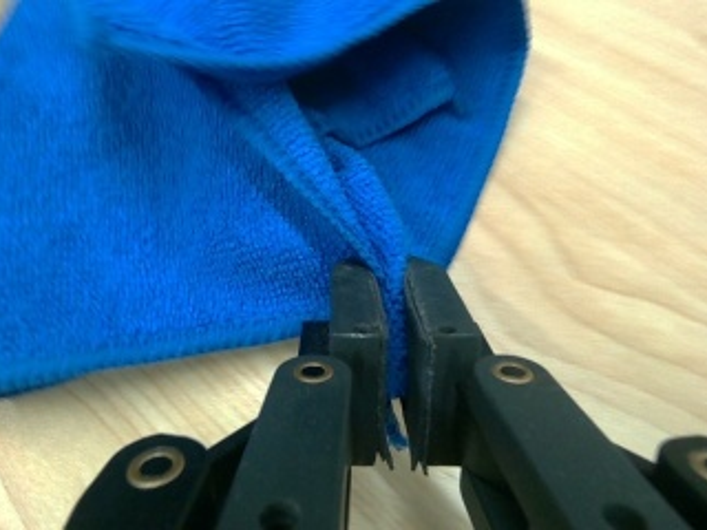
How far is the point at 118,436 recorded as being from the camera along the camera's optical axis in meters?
0.111

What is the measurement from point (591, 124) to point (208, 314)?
0.128m

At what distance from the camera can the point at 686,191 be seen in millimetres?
137

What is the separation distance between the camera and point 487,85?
140 millimetres

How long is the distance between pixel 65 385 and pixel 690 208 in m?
0.165

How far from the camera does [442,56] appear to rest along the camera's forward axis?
14.4 cm

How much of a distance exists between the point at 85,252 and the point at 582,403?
0.399 feet

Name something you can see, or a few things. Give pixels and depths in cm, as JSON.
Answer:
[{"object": "cloth", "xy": [149, 221], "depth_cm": 11.9}]

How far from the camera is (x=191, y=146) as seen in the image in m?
0.122

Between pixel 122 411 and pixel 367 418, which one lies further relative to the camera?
pixel 122 411

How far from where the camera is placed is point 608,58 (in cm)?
16.5

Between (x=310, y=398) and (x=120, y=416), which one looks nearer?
(x=310, y=398)

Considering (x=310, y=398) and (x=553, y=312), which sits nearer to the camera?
(x=310, y=398)

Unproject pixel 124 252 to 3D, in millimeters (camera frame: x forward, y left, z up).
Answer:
(114, 55, 3)

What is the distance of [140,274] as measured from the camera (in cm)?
11.0

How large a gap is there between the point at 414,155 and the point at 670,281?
0.073m

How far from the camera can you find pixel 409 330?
85mm

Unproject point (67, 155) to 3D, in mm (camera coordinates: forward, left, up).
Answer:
(126, 77, 29)
